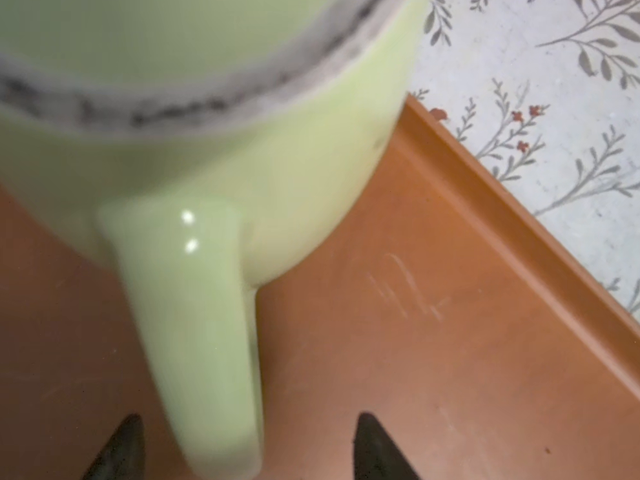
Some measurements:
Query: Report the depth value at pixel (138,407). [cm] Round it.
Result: 12
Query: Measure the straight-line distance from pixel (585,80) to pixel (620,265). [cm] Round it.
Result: 6
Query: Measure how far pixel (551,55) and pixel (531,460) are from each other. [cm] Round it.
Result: 12
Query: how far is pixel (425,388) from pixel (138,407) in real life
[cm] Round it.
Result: 8
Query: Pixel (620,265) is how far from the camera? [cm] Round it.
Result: 16
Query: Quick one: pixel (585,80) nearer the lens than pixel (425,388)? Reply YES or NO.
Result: NO
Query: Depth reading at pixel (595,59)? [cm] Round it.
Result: 17
